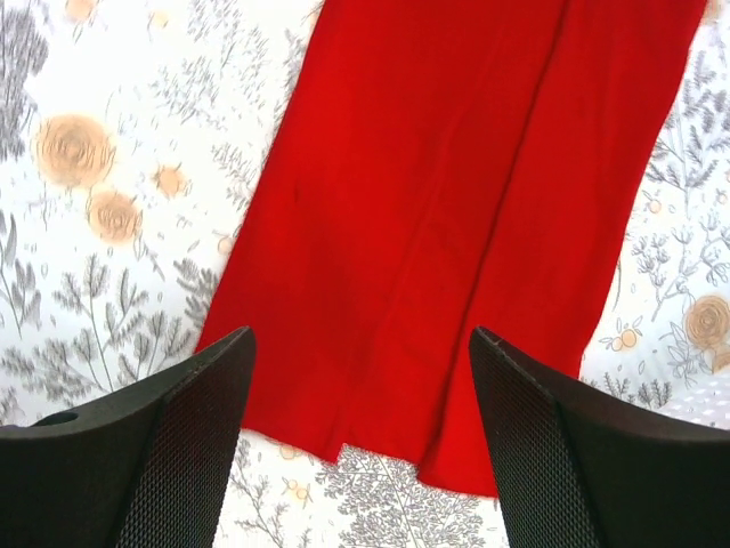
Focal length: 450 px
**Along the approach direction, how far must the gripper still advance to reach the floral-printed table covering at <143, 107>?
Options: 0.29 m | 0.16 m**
0.16 m

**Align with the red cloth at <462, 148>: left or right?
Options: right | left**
right

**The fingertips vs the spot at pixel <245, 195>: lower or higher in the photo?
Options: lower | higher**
lower

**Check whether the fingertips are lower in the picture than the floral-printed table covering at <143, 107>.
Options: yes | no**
yes

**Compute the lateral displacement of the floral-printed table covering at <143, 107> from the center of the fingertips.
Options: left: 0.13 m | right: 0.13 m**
left: 0.13 m

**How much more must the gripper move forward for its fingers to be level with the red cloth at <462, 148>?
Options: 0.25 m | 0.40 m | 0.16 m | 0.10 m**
0.16 m

